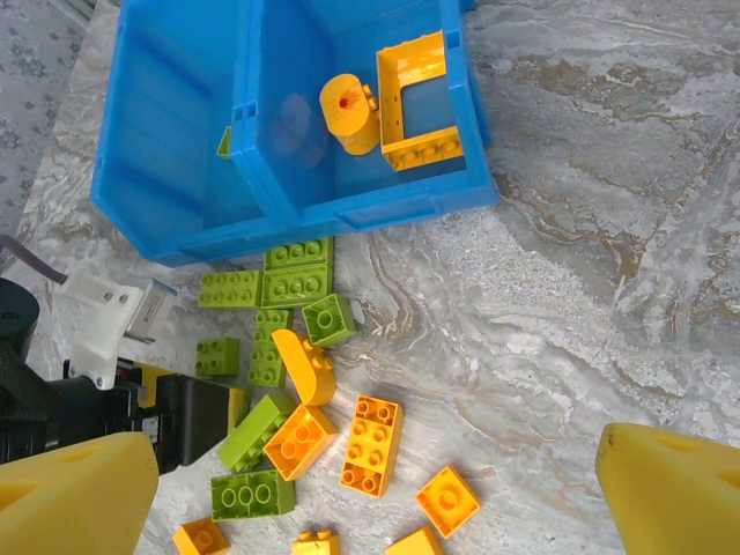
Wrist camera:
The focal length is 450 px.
Quick one: depth of the blue plastic bin located at (348,213)? Use millimeters.
327 mm.

How far are the point at (400,411) and the blue plastic bin located at (348,213) from each other? Use millimeters.
146 mm.

Check: the point at (97,461) nearer than 200 mm to camera?
Yes.

I'd like to know which is nearer the camera: the point at (309,36) or the point at (592,142).
The point at (592,142).

Pick the farther one: the point at (288,286) or the point at (400,411).
The point at (288,286).

How far is the point at (592,142) away from the point at (97,461)? Use millimeters.
344 mm.

What's the spatial distance between the point at (288,286) and the point at (309,36)? Use millimeters.
222 mm.

